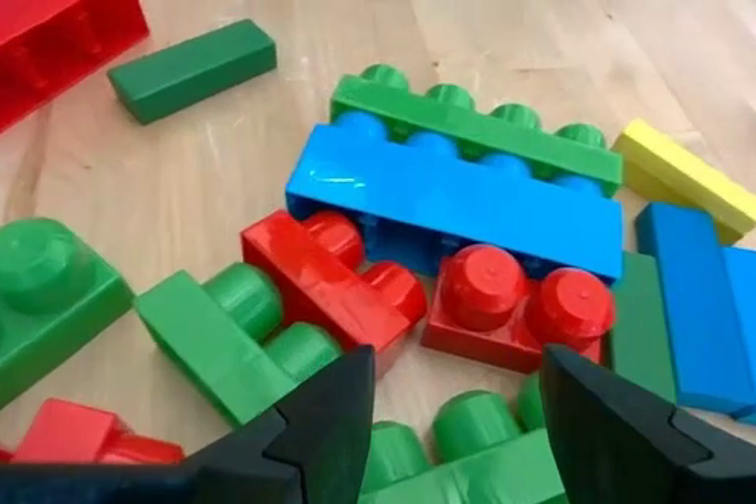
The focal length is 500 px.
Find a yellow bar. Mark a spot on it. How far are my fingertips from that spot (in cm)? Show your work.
Where the fingertips would meet: at (460, 363), depth: about 10.9 cm
Yellow bar: at (691, 170), depth: about 22.5 cm
Ahead = object depth - fingertip depth = 22.5 - 10.9 = 11.6 cm
Right of the fingertips: about 11.6 cm
Down from the fingertips: about -6.8 cm
Distance = sqrt(ahead^2 + right^2 + down^2) = sqrt(11.6^2 + 11.6^2 + (-6.8)^2) = 17.8 cm
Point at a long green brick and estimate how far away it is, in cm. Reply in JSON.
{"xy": [477, 126], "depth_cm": 21.0}
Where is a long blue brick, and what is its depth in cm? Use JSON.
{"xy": [454, 200], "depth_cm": 18.8}
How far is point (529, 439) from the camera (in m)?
0.15
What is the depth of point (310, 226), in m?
0.18
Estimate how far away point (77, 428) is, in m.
0.13
